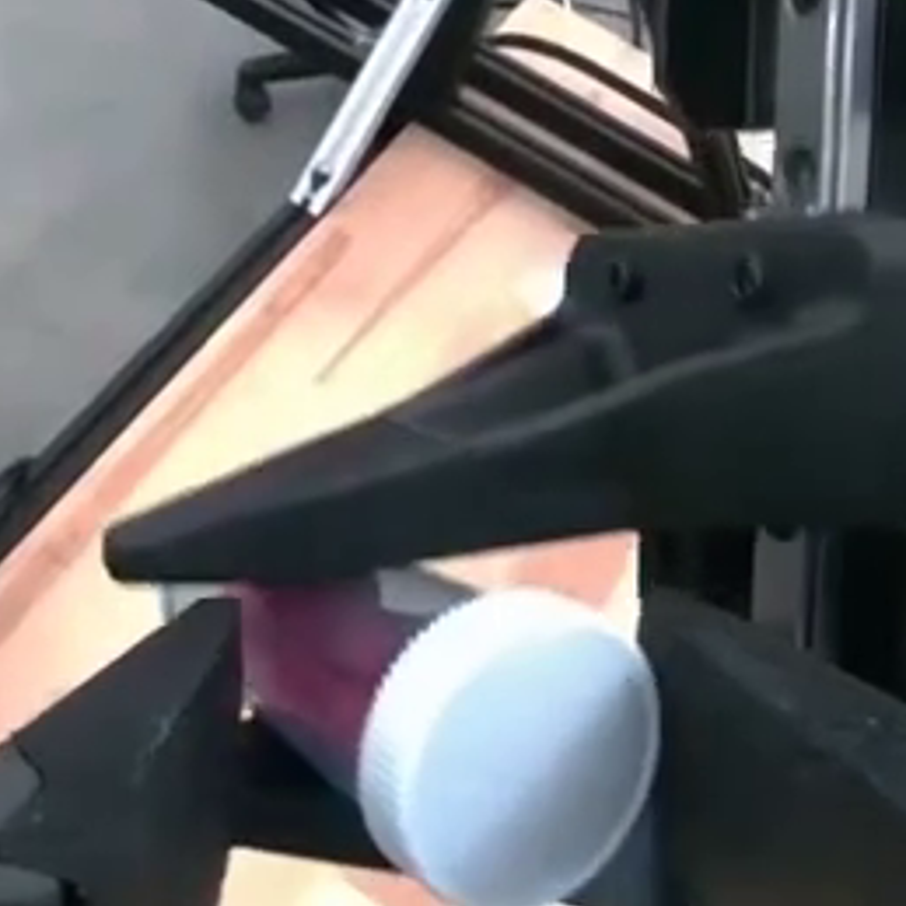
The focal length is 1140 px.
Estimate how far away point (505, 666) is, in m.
0.092
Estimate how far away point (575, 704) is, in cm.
9.4
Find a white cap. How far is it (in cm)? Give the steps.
Location: (512, 743)
Endpoints: (420, 879), (601, 617)
Span in pixels = √((601 − 420)² + (879 − 617)²) = 318 px
Actual span ≈ 2.6 cm
Distance from the camera = focal length × actual span ÷ span in pixels = 1140 × 2.6 ÷ 318 = 9.3 cm
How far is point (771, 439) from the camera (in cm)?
11.2
